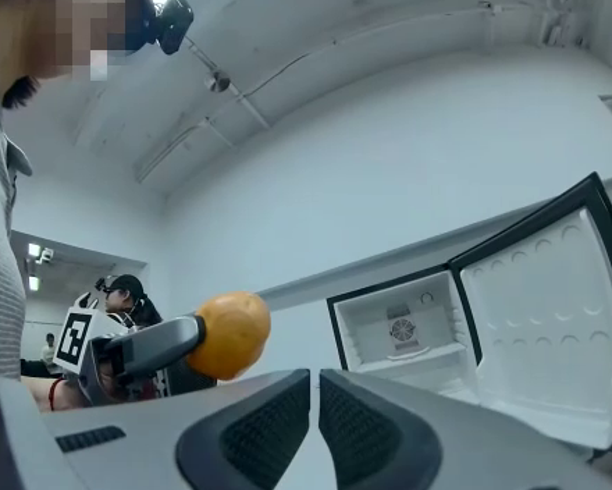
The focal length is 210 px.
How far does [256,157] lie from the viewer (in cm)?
201.8

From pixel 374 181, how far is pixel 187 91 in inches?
80.50

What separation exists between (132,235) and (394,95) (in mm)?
3002

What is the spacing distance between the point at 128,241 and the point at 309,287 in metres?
2.104

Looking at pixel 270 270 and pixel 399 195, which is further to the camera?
pixel 270 270

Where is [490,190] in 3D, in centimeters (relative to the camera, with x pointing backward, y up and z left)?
(-106.8, 37.9, -115.7)

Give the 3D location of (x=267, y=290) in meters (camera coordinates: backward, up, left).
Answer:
(-1.548, -0.340, 0.291)

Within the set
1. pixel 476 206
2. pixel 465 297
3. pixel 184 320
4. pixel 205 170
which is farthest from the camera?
pixel 205 170

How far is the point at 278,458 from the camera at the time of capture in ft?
0.220

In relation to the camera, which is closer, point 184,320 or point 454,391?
point 184,320

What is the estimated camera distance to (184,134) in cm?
196.4

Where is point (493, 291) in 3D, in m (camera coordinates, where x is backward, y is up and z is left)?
(-0.377, -0.096, -0.429)

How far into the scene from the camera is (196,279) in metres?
1.922

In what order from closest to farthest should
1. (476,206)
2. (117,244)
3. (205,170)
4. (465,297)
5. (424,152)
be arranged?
(465,297), (476,206), (424,152), (117,244), (205,170)

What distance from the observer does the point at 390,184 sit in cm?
136.7

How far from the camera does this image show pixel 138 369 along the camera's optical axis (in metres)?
0.121

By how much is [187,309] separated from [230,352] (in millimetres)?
2152

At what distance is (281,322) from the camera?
1.517m

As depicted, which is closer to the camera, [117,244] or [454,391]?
[454,391]

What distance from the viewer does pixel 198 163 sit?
7.802ft

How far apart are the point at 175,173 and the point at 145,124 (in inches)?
27.47

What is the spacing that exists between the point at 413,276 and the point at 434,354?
26.0cm

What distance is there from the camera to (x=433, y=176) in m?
1.252
